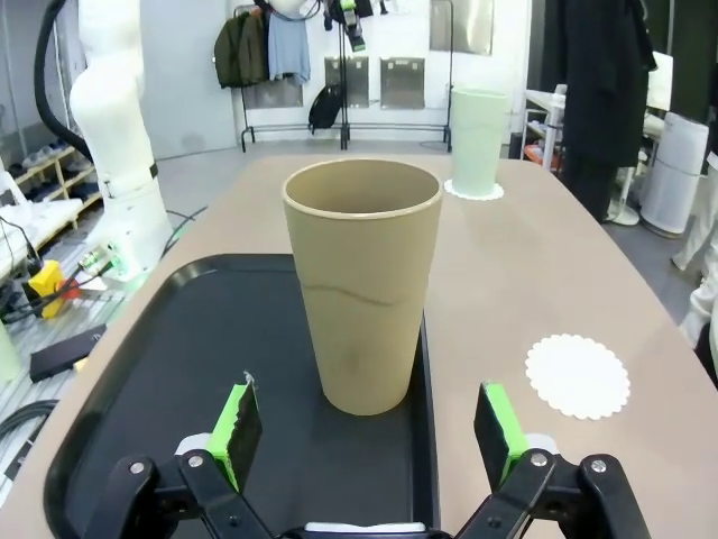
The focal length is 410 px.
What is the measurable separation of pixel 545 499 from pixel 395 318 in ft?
0.46

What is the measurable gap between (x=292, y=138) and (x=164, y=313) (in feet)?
12.75

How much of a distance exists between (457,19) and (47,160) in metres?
3.59

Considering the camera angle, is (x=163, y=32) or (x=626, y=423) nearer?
(x=626, y=423)

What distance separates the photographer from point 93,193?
2721 millimetres

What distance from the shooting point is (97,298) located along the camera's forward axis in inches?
24.94

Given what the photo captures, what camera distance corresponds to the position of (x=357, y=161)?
23.9cm

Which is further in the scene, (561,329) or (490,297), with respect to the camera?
(490,297)

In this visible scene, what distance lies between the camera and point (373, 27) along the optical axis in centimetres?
322.9

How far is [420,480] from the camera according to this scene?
0.23 metres

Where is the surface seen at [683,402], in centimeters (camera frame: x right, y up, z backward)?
(27.9, -10.5, -26.1)

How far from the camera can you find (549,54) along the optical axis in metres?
3.26

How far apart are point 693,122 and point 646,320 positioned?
8.508 ft

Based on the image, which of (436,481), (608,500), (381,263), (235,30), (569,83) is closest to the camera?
(608,500)

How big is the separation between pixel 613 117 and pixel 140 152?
191.7cm

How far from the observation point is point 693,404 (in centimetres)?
25.7

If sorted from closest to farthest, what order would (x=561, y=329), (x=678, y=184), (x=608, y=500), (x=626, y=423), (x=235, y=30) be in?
(x=608, y=500)
(x=626, y=423)
(x=561, y=329)
(x=678, y=184)
(x=235, y=30)

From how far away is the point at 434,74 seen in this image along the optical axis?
3483 millimetres

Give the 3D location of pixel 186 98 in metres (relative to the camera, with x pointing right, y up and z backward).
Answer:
(-1.761, 1.843, -3.544)

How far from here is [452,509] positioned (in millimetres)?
216

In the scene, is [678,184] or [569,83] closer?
[569,83]

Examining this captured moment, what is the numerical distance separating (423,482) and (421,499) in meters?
0.01

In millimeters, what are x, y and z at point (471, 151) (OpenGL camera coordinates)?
(163, 193, -567)
